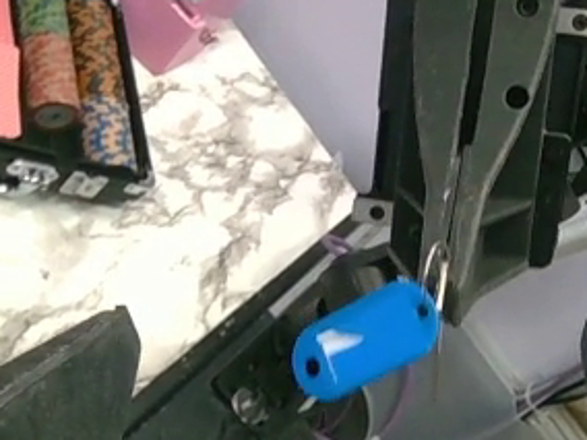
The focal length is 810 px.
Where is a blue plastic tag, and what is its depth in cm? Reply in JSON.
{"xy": [389, 329], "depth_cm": 21.5}
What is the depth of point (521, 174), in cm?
28.9
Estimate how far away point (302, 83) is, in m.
0.957
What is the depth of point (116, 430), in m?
0.140
